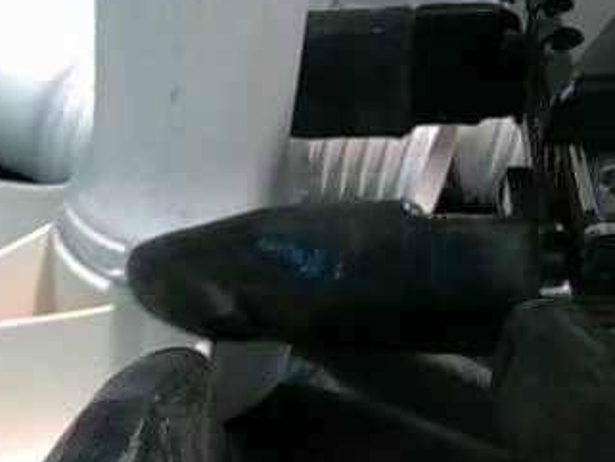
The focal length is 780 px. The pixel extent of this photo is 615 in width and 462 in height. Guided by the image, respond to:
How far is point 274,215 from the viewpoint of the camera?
11.9 centimetres

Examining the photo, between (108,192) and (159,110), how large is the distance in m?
0.020

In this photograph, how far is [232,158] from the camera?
0.428ft

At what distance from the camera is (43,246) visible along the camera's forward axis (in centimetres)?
15.5

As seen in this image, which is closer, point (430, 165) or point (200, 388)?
point (200, 388)

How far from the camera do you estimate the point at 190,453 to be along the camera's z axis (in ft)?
0.262

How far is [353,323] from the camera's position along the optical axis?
0.115 m

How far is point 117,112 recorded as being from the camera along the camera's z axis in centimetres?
12.8

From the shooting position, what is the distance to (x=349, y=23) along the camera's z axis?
0.165 metres

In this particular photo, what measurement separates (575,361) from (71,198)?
0.317ft

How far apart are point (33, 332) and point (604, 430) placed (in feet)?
0.325

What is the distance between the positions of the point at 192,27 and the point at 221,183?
0.027 meters

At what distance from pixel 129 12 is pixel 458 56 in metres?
0.075

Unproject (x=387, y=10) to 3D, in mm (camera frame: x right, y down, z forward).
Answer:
(17, -46, 168)

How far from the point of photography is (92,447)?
70 millimetres

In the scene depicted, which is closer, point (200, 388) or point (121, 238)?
point (200, 388)

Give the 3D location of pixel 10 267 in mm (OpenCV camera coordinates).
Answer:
(-59, 7, 152)

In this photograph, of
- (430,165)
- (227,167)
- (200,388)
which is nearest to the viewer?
(200,388)

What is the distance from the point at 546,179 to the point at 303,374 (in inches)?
2.74

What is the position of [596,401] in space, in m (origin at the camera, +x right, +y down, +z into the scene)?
(0.028, 0.017, 0.076)

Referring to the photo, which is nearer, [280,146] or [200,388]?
[200,388]

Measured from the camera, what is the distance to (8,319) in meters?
0.144

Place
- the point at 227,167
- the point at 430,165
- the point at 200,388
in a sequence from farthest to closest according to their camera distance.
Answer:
the point at 430,165, the point at 227,167, the point at 200,388
